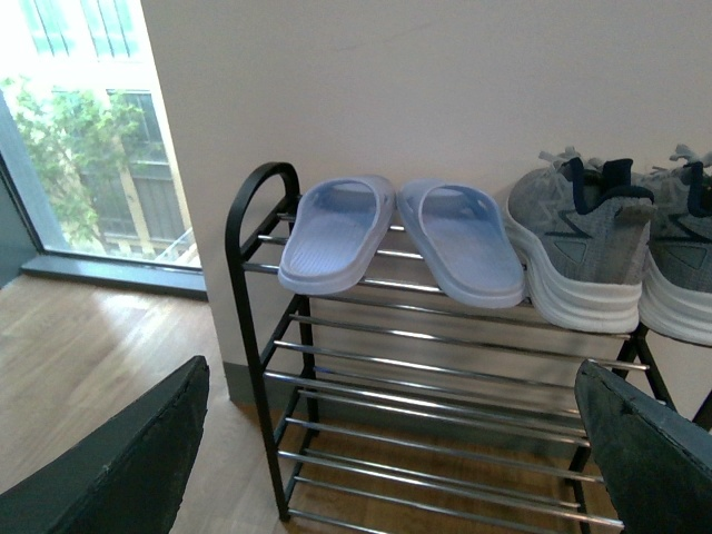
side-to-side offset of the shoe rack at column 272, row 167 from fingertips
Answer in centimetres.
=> 9.7 left
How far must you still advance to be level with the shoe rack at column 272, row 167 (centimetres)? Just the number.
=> 37.6
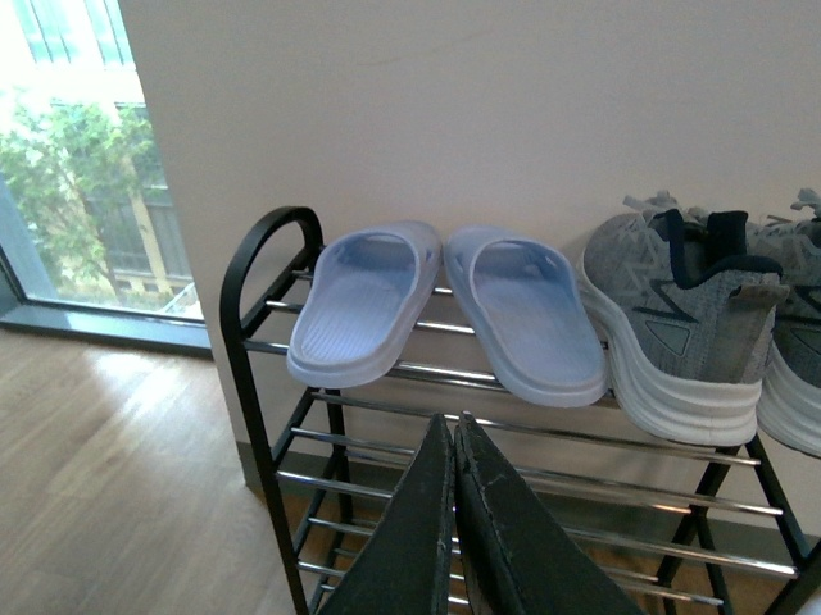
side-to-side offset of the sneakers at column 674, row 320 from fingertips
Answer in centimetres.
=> 14.6 right
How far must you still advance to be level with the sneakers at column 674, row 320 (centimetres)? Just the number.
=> 18.1
